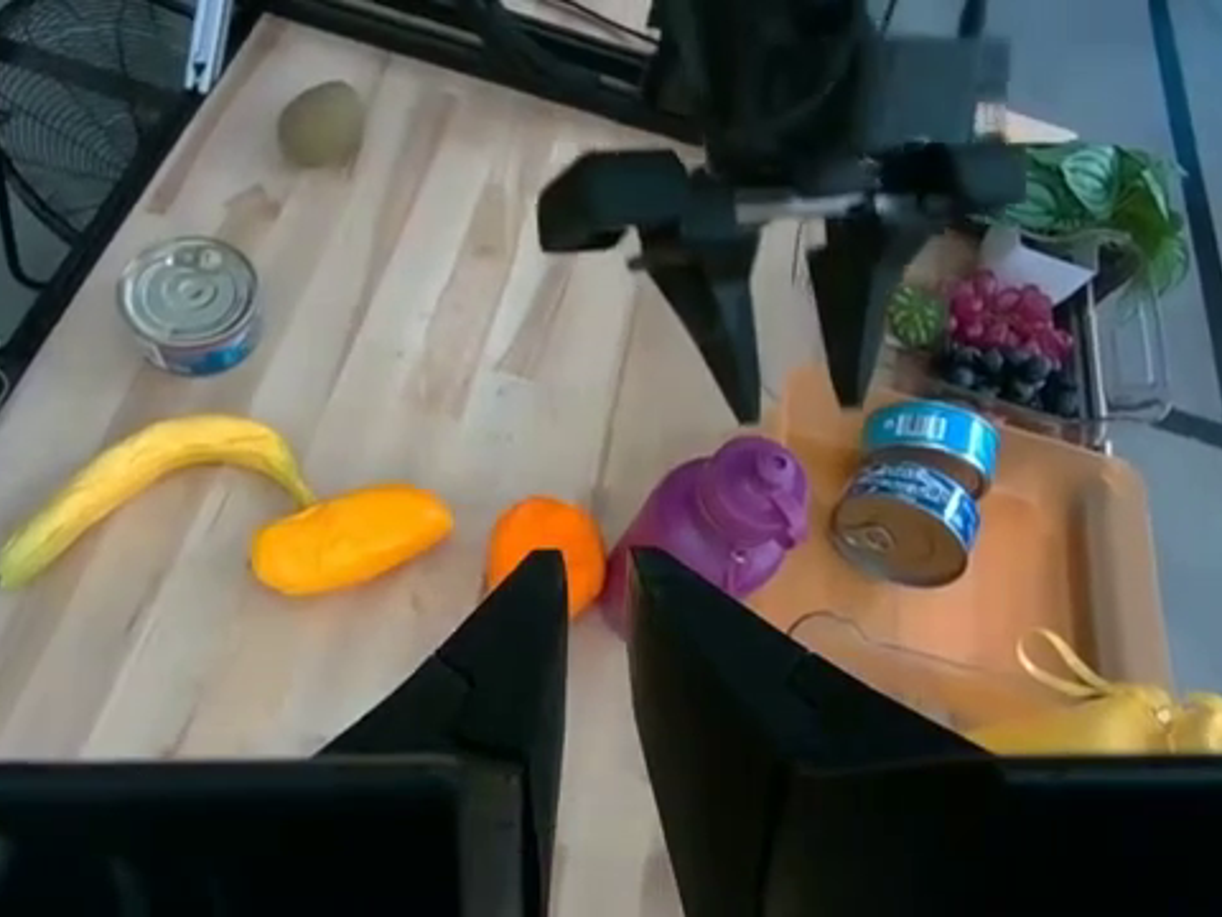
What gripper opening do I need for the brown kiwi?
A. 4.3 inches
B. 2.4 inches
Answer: B.
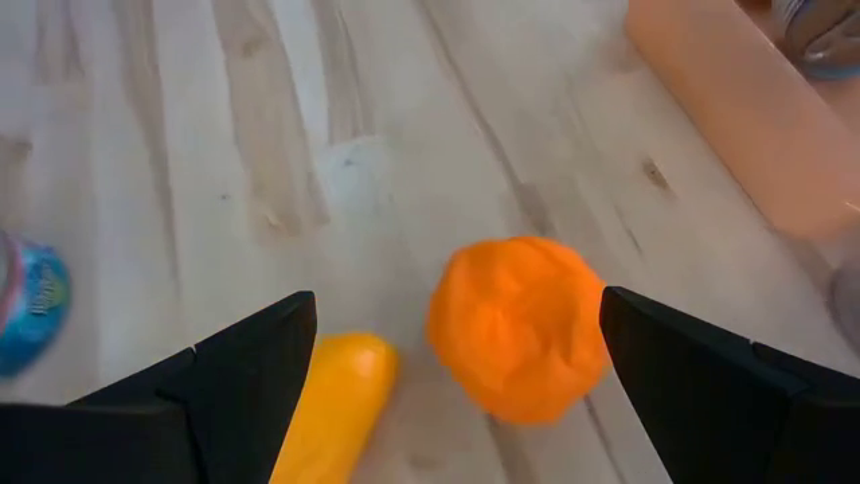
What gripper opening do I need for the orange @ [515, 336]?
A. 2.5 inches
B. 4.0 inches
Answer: A.
